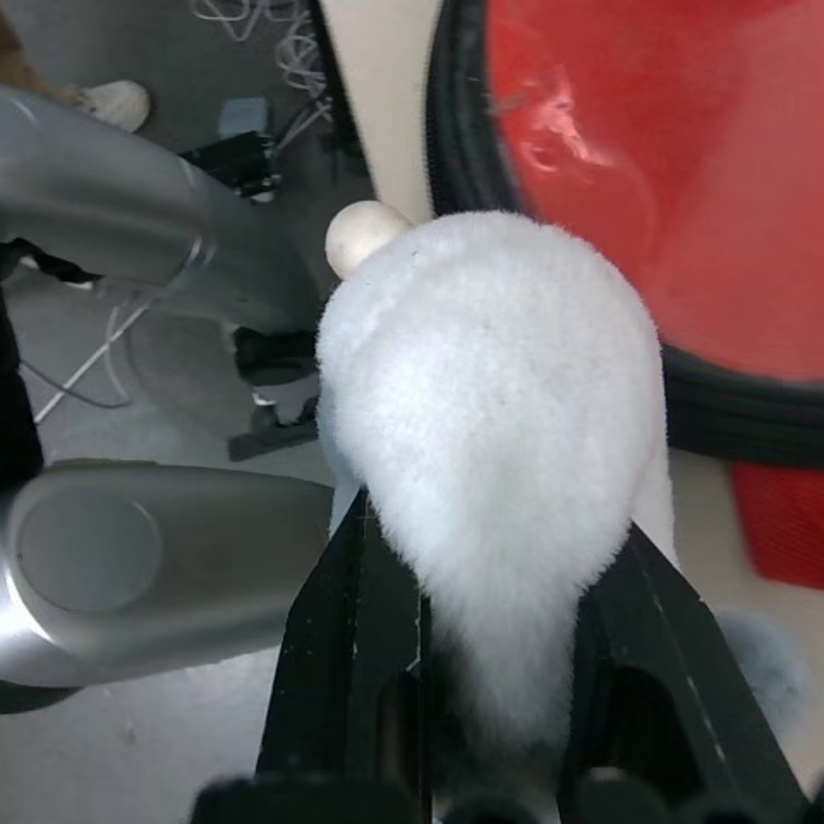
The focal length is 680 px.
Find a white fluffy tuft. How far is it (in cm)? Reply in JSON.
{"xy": [491, 359], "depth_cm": 6.6}
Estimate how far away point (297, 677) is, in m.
0.06
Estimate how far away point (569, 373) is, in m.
0.07
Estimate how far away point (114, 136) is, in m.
0.40
